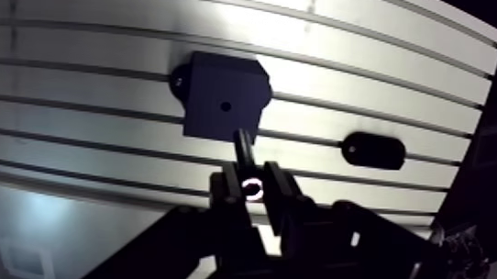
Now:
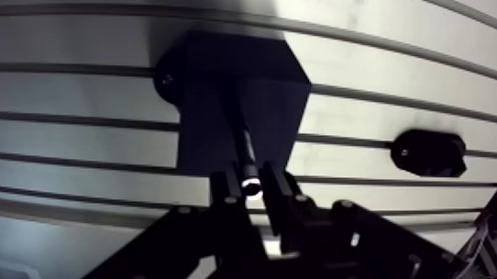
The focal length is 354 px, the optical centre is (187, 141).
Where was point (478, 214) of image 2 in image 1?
[432, 218]
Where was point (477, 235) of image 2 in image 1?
[433, 239]
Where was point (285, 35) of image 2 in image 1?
[257, 56]
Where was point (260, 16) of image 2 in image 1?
[241, 43]
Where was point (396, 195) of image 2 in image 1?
[351, 191]
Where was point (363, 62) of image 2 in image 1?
[313, 77]
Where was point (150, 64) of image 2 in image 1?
[168, 72]
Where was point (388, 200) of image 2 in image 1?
[344, 195]
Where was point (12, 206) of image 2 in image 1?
[41, 185]
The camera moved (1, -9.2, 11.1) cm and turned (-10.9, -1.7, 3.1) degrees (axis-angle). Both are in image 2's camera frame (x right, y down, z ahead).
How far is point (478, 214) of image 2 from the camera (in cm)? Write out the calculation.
Match in image 1: (432, 218)
Lens distortion: too large to triangulate
Depth ~ 38.2 cm
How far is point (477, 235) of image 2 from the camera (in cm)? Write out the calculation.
Match in image 1: (433, 239)
Lens distortion: too large to triangulate
Depth ~ 39.6 cm
